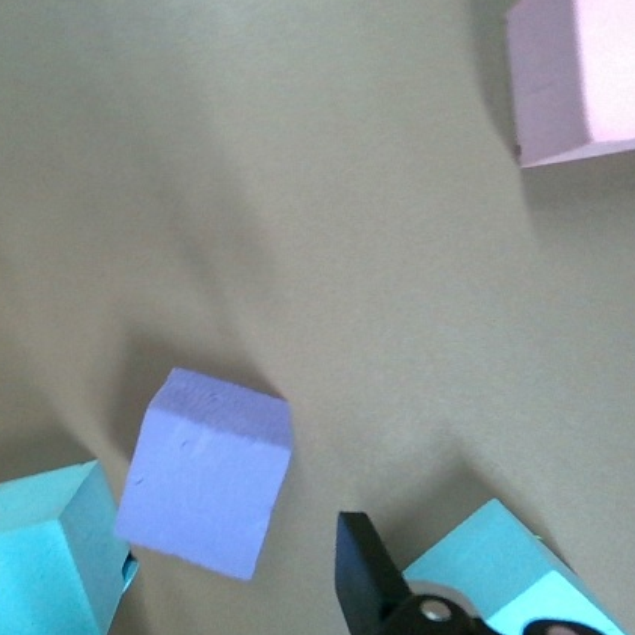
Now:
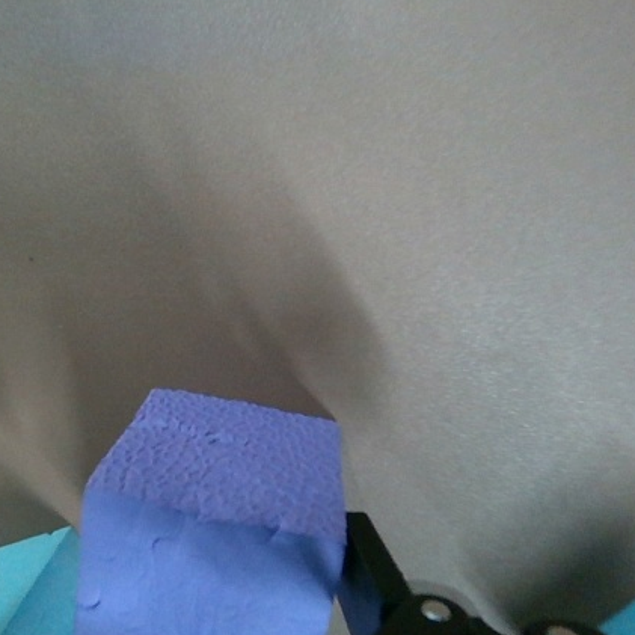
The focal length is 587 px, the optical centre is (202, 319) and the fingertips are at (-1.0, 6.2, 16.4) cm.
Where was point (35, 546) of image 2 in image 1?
[71, 473]
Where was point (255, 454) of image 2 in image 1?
[240, 409]
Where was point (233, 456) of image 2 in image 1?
[227, 407]
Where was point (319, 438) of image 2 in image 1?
[277, 407]
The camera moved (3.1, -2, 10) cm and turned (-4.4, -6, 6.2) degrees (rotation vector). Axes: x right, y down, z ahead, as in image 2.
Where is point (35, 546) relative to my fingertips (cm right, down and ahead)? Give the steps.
In image 1: (71, 473)
Lens distortion: small
Without the rotation = (71, 473) rotated by (4.4, 6, -6.2) degrees = (150, 433)
Shift in x = 150 − 35 = 115 px
Pixels from centre = 150 − 202 = -52 px
Depth = (focal length × move right − pixels from centre × move ahead) / shift = (587 × 3.1 − (-52) × 10) / 115 = (1819.7 − (-520)) / 115 = 2339.7 / 115 = 20.3 cm
Right of the camera = (x − centre x) × depth / focal length = (35 − 202) × 20.3 / 587 = -5.8 cm
Down from the camera = (y − centre y) × depth / focal length = (546 − 319) × 20.3 / 587 = 7.9 cm
From the fingertips = (right, down, depth) − fingertips = (-5.8, 7.9, 20.3) − (-1.0, 6.2, 16.4) = (-4.8, 1.7, 3.9) cm
Would closing now pinch that exact spot? no
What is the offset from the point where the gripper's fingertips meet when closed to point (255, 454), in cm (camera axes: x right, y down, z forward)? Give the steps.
In image 1: (240, 409)
Lens distortion: small
Without the rotation = (240, 409) rotated by (4.4, 6, -6.2) degrees = (309, 356)
Shift in y = 356 − 454 = -98 px
Pixels from centre = 356 − 319 = 37 px
Depth = (focal length × move down − pixels from centre × move ahead) / shift = (587 × (-2) − 37 × 10) / (-98) = (-1174 − 370) / (-98) = -1544 / (-98) = 15.8 cm
Right of the camera = (x − centre x) × depth / focal length = (255 − 202) × 15.8 / 587 = 1.4 cm
Down from the camera = (y − centre y) × depth / focal length = (454 − 319) × 15.8 / 587 = 3.6 cm
From the fingertips = (right, down, depth) − fingertips = (1.4, 3.6, 15.8) − (-1.0, 6.2, 16.4) = (2.4, -2.6, -0.6) cm
Would closing now pinch that exact spot? no
